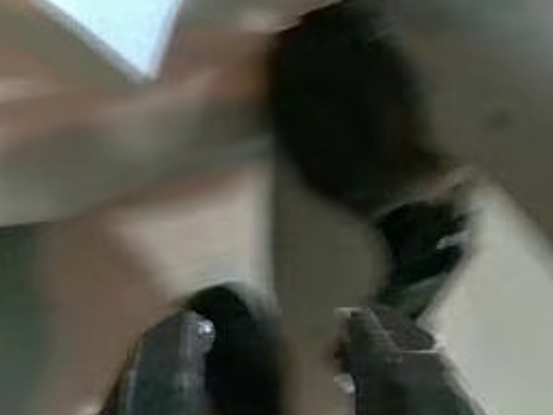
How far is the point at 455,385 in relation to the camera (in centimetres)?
9.1

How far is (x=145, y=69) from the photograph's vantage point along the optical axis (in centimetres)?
15.5

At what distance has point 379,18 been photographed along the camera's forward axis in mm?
319

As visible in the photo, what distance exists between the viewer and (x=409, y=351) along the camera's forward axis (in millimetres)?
96

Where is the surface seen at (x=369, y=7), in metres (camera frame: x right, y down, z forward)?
(0.034, -0.074, 0.322)

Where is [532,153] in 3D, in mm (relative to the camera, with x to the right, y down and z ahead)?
(80, -17, 280)

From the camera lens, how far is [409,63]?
312mm

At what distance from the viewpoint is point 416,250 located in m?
0.353

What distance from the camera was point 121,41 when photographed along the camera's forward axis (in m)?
0.152

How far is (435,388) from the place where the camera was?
3.51 inches

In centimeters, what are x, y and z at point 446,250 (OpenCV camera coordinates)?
(6.7, 1.7, 35.4)

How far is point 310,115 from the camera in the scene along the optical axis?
13.45 inches
